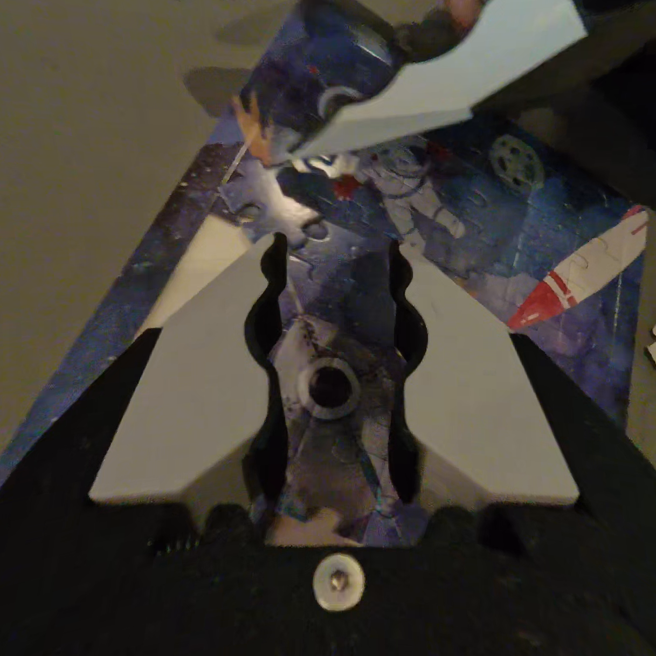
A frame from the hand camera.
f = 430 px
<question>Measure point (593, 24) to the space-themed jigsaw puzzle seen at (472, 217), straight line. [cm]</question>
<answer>~8.3 cm</answer>
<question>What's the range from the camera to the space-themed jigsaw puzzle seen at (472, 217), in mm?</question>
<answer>~190 mm</answer>
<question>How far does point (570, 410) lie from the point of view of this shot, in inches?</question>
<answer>~3.0 in</answer>
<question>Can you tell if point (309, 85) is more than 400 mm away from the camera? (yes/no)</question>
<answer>no</answer>
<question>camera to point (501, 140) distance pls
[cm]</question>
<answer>~20.6 cm</answer>
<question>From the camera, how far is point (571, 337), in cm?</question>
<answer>~19.5 cm</answer>
